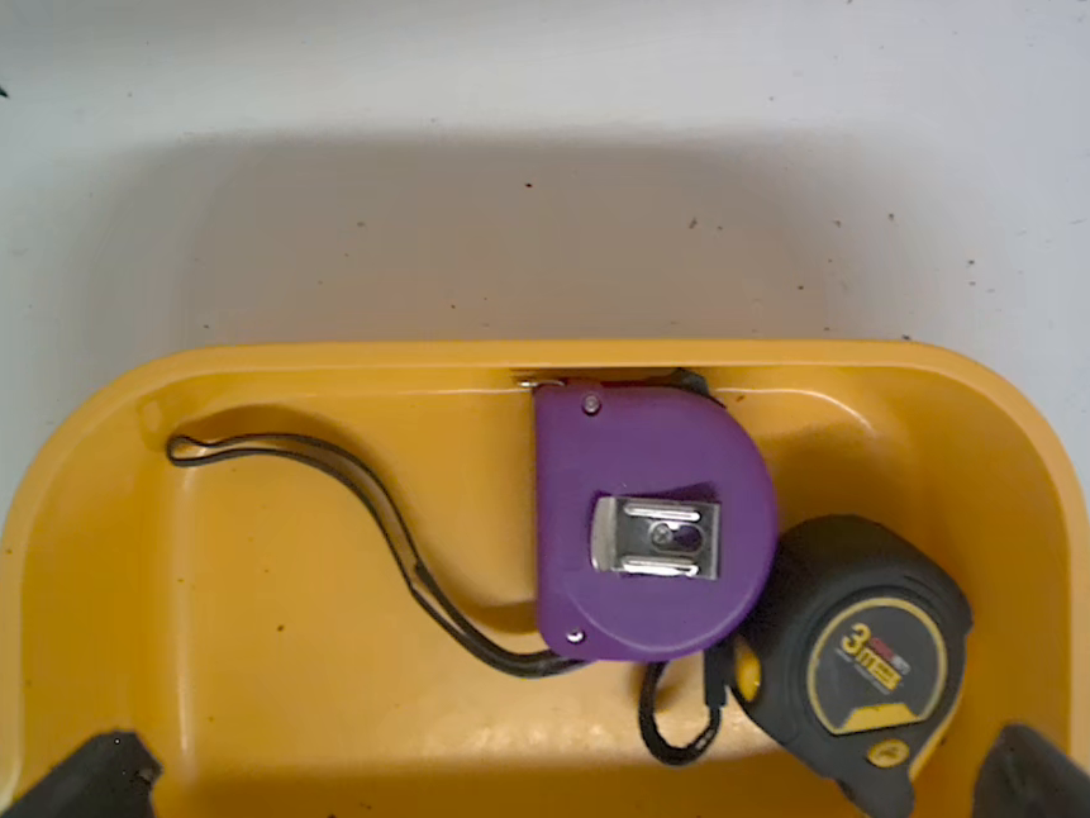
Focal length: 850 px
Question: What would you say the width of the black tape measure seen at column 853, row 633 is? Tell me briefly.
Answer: Just about 0.060 metres.

